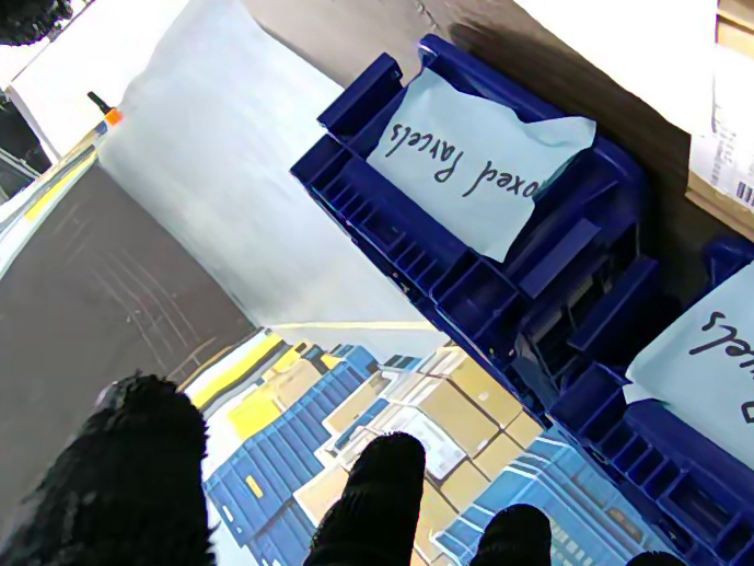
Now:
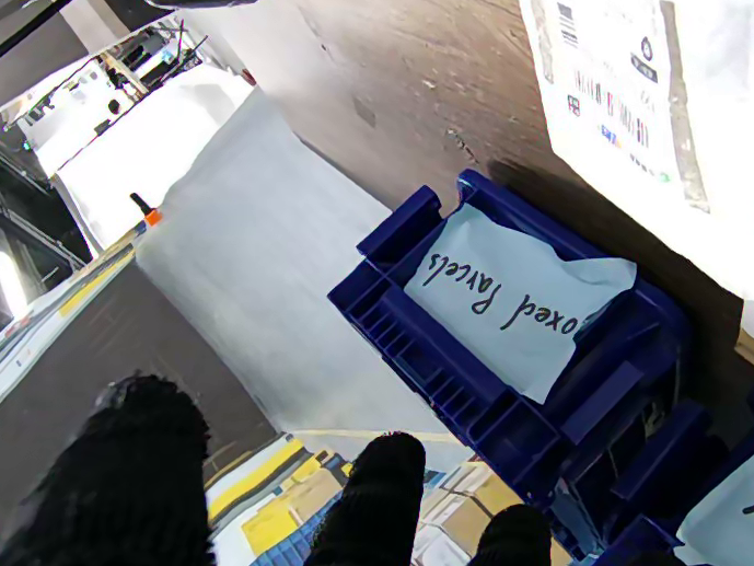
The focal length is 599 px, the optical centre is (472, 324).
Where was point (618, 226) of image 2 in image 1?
[577, 82]
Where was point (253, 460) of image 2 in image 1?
[233, 354]
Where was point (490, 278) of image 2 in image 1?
[452, 146]
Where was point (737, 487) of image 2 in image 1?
[684, 330]
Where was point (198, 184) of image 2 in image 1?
[158, 79]
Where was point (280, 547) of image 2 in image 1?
[265, 433]
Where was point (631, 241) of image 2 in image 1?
[590, 99]
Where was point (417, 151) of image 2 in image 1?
[378, 22]
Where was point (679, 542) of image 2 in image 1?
[627, 381]
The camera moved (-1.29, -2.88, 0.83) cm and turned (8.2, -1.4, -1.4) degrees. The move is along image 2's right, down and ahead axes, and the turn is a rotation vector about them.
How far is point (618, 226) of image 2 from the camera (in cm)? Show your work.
In image 1: (577, 82)
Lens distortion: small
Without the rotation = (577, 82) rotated by (-8.2, 1.4, 1.4) degrees = (592, 179)
Parallax in y = 179 - 226 = -47 px
Pixels from centre = 179 - 324 = -145 px
Depth = (focal length · move down - pixels from centre · move ahead) / parallax = (599 · (-2.88) - (-145) · 0.83) / (-47) = (-1725.12 - (-120.35)) / (-47) = -1604.77 / (-47) = 34.1 cm
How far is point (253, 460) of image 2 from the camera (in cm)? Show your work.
In image 1: (233, 354)
Lens distortion: small
Without the rotation = (233, 354) rotated by (-8.2, 1.4, 1.4) degrees = (244, 435)
Parallax in y = 435 - 460 = -25 px
Pixels from centre = 435 - 324 = 111 px
Depth = (focal length · move down - pixels from centre · move ahead) / parallax = (599 · (-2.88) - 111 · 0.83) / (-25) = (-1725.12 - 92.13) / (-25) = -1817.25 / (-25) = 72.7 cm
